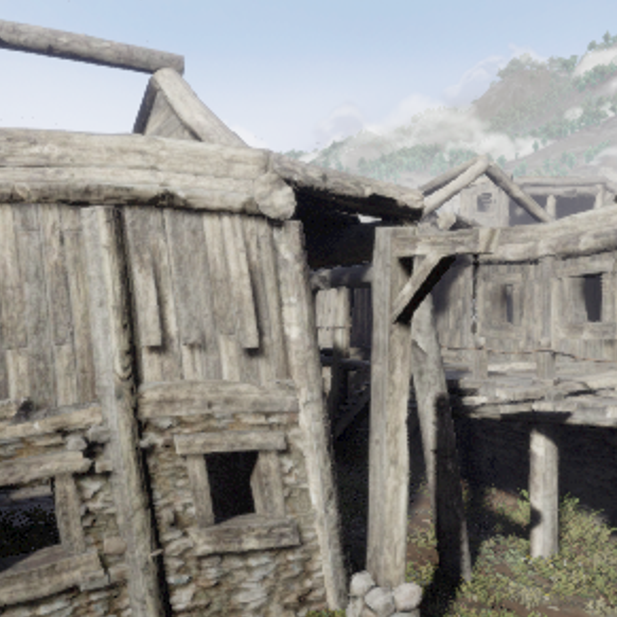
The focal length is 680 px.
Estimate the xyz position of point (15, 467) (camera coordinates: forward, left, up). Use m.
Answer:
(6.92, 3.09, -1.68)

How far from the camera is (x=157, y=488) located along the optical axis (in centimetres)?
772

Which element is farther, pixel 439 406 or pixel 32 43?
pixel 32 43

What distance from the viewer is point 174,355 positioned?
7.93 meters

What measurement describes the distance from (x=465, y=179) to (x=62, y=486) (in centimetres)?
1788

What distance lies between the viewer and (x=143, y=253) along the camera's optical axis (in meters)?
7.81

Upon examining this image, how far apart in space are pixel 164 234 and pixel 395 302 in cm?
301

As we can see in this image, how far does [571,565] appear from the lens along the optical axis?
10.4 m

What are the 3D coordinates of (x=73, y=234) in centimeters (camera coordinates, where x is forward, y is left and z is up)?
(747, 264, 81)

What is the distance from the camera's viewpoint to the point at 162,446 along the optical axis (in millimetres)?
7787

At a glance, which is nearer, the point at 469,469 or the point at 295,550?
the point at 295,550

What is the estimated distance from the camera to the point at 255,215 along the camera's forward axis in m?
8.52

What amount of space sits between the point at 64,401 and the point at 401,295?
3847 mm

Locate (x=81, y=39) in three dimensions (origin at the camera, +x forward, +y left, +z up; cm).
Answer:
(1198, 403, 471)

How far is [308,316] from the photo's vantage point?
8662 millimetres

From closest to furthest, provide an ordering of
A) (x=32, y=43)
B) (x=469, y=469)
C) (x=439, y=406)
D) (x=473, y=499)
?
(x=439, y=406)
(x=32, y=43)
(x=473, y=499)
(x=469, y=469)

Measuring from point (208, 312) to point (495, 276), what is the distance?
9.17 metres

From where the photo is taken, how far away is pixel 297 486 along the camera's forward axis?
8.58m

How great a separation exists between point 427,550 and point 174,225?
6734 millimetres

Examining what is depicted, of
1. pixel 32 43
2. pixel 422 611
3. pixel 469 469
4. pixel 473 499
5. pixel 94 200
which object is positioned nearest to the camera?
pixel 94 200

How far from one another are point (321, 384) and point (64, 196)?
3849mm

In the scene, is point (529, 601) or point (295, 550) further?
point (529, 601)

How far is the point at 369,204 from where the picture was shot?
9.35m
